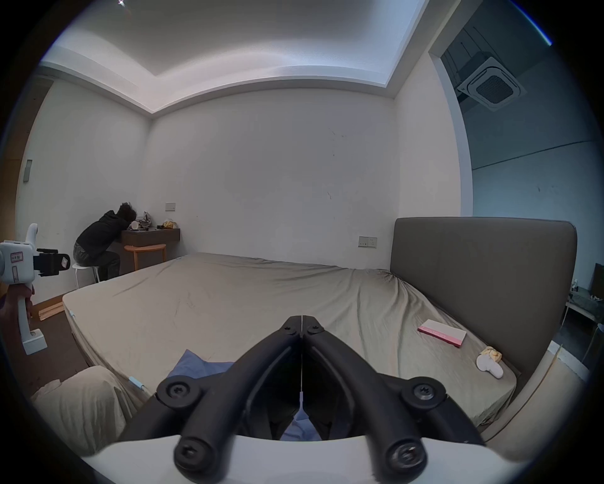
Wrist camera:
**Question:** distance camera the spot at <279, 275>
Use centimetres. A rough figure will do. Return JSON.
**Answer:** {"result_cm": 125}

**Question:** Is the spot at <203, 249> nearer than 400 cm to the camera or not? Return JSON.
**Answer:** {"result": true}

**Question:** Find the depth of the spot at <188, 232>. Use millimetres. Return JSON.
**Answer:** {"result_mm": 1720}

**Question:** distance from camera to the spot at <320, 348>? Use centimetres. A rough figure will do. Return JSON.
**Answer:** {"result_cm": 7}

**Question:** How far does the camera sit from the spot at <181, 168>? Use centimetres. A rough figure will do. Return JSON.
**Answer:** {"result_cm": 164}

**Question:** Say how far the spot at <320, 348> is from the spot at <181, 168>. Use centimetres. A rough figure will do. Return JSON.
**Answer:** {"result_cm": 228}

